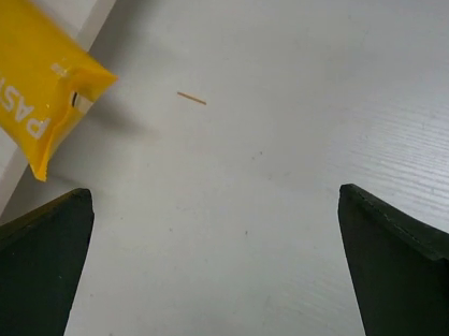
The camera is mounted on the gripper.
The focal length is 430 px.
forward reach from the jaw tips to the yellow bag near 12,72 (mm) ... 134
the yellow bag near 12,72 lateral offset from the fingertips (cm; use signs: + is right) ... -13.8
